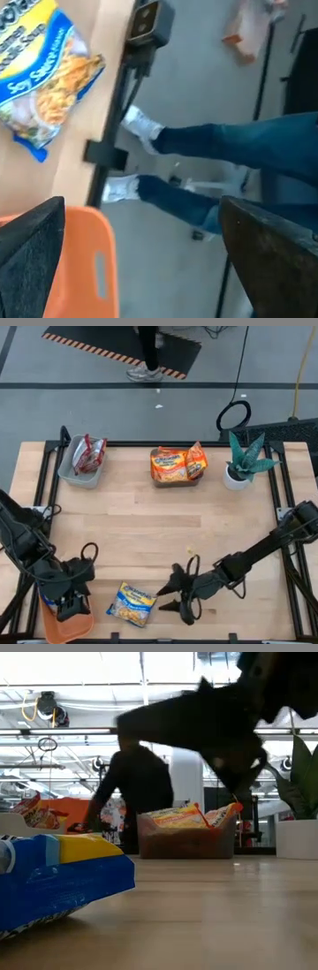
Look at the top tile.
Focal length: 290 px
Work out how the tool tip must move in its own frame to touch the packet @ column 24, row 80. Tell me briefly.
0.092 meters to the left, 0.038 meters up and 0.161 meters forward to get there.
